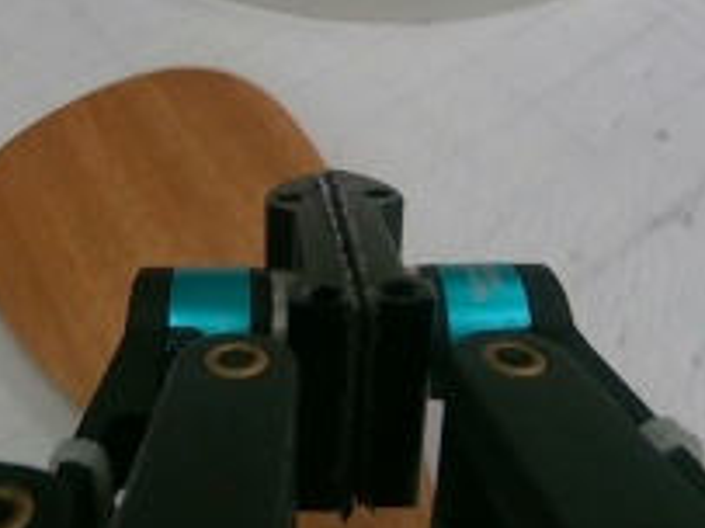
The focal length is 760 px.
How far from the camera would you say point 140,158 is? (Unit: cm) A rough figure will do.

I'd say 17 centimeters.

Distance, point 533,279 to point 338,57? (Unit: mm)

They're about 123 millimeters apart.

